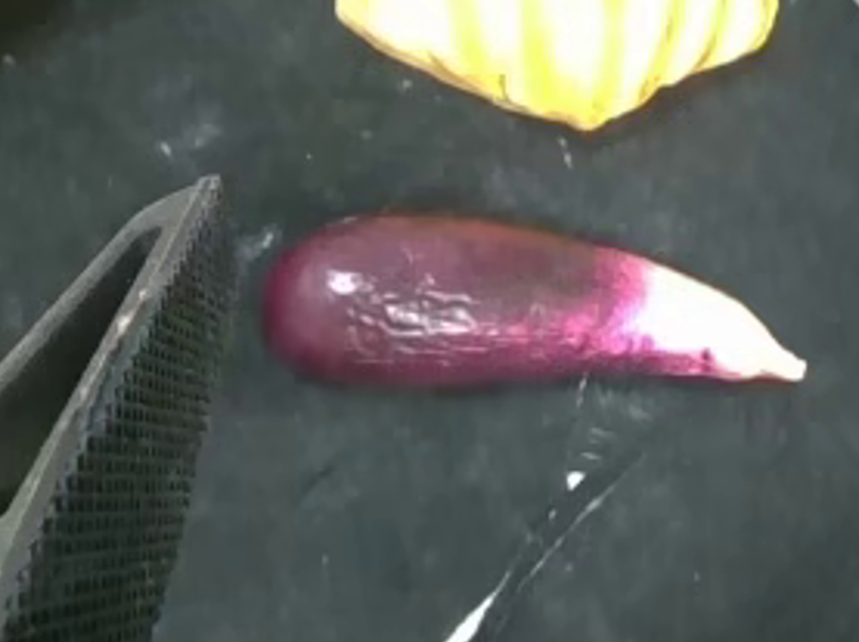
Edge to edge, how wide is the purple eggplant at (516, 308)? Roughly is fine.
Looks like 4 cm.

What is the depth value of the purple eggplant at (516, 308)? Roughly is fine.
Approximately 26 cm.

